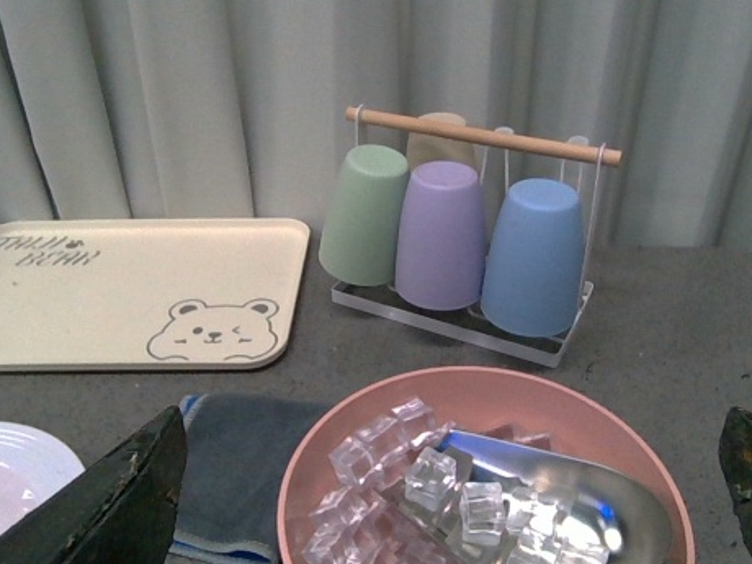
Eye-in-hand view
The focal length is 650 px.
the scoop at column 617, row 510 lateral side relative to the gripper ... Right.
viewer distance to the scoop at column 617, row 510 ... 31.2 cm.
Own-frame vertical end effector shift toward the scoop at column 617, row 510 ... Down.
